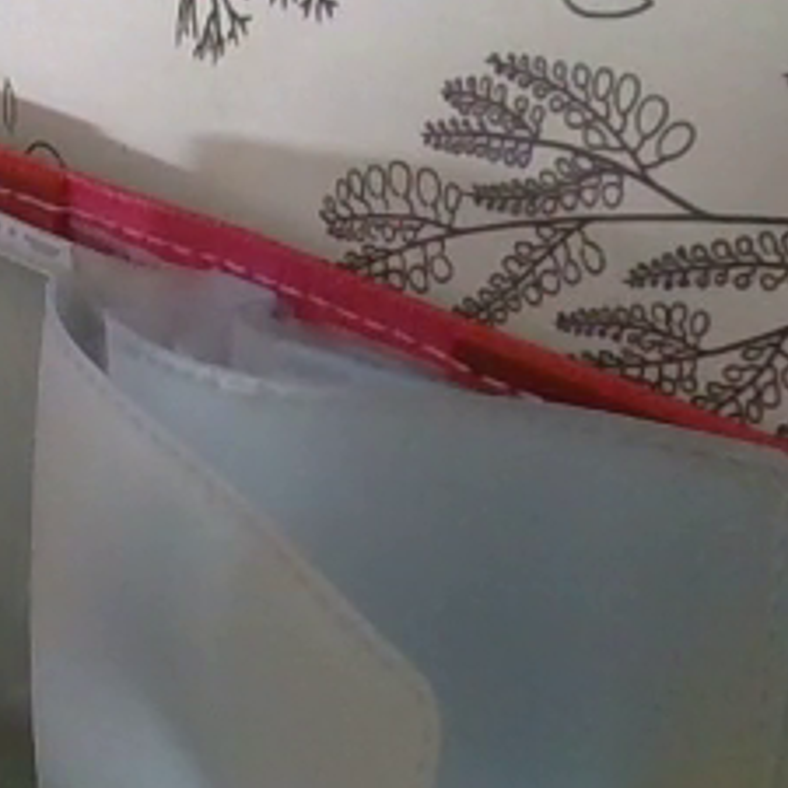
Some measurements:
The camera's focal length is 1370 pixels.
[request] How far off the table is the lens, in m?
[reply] The camera is at 0.081 m.
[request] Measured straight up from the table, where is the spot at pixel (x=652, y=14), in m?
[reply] Its height is 0.000 m.
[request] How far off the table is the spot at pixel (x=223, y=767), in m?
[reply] Its height is 0.015 m.
